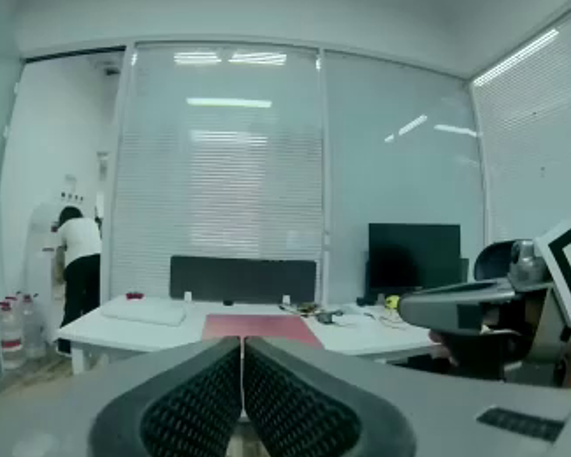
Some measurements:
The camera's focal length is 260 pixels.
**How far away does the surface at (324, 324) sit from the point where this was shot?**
It's about 1.15 m away.

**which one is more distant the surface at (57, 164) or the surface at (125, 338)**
The more distant is the surface at (57, 164).

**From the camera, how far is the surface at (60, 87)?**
Roughly 1.67 m from the viewpoint.

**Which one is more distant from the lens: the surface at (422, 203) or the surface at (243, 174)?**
The farther one is the surface at (422, 203).

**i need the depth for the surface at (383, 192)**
Estimated at 1.59 m.

